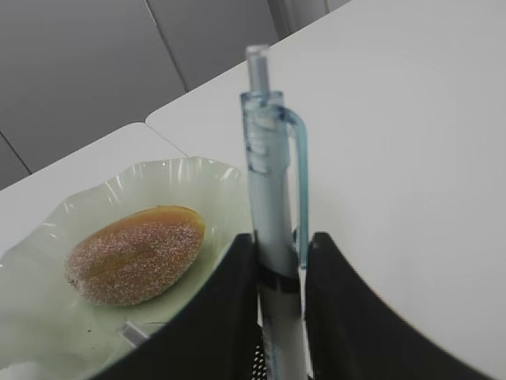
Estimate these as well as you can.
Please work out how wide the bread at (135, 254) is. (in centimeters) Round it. 7 centimeters.
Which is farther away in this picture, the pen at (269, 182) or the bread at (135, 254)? The bread.
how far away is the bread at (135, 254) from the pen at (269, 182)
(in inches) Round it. 10 inches.
